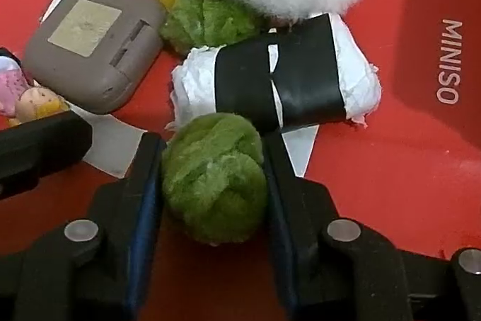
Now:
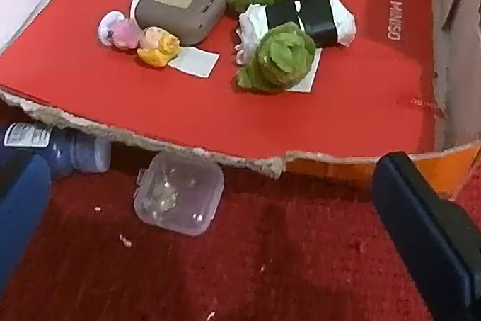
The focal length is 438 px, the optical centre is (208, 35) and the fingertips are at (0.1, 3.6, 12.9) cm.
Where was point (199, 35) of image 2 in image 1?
[109, 102]
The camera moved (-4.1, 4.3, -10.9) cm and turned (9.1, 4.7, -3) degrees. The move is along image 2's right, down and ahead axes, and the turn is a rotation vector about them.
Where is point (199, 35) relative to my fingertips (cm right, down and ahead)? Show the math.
Match in image 1: (109, 102)
Lens distortion: small
Without the rotation = (109, 102) rotated by (-9.1, -4.7, 3) degrees = (60, 171)
Shift in x = 60 − 199 = -139 px
Pixels from centre = 60 − 208 = -148 px
Depth = (focal length × move right − pixels from centre × move ahead) ÷ shift = (438 × (-4.1) − (-148) × (-10.9)) ÷ (-139) = (-1795.8 − 1613.2) ÷ (-139) = -3409 ÷ (-139) = 24.5 cm
Right of the camera = (x − centre x) × depth ÷ focal length = (199 − 208) × 24.5 ÷ 438 = -0.5 cm
Down from the camera = (y − centre y) × depth ÷ focal length = (35 − 35) × 24.5 ÷ 438 = 0.0 cm
Offset = (right, down, depth) − fingertips = (-0.5, 0.0, 24.5) − (0.1, 3.6, 12.9) = (-0.6, -3.6, 11.6) cm
Between the fingers? no
